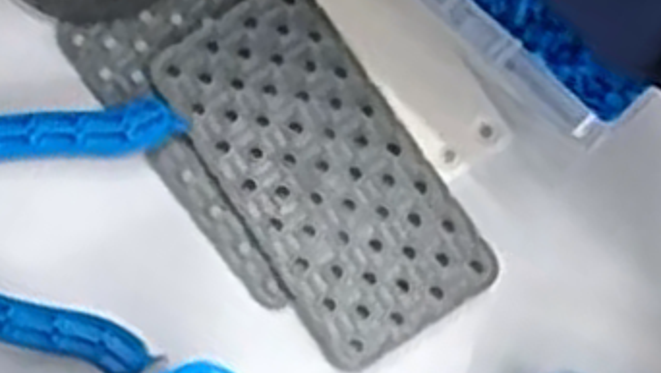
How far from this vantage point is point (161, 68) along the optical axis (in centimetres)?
38.4

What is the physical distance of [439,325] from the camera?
38.0 centimetres

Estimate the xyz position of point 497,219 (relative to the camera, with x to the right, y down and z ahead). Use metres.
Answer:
(0.045, 0.009, 0.385)

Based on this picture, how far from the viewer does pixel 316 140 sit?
382 mm

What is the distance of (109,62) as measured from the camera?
39.3cm

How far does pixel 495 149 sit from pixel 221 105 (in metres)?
0.076

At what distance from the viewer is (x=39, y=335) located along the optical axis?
0.369 metres

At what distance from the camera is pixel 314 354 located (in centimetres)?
38.1

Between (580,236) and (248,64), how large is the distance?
101 mm

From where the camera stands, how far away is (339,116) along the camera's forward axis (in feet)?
1.259

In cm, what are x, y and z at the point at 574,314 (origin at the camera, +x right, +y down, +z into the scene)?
(6.5, 3.4, 38.2)

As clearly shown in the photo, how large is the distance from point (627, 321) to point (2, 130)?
0.571ft

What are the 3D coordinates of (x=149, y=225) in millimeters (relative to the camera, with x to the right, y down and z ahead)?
(-50, 11, 386)

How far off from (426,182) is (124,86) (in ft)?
0.289

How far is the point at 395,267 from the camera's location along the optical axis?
378mm

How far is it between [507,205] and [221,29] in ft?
0.301

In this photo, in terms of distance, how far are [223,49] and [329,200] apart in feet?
0.168

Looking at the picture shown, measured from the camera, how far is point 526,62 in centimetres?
38.9
